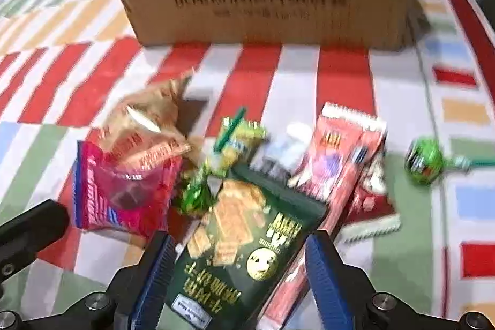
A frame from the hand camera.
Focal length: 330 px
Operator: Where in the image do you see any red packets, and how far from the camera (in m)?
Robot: x=337, y=161, 0.166 m
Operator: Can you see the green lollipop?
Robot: Yep.
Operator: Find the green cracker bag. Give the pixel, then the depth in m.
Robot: x=246, y=247, 0.149 m
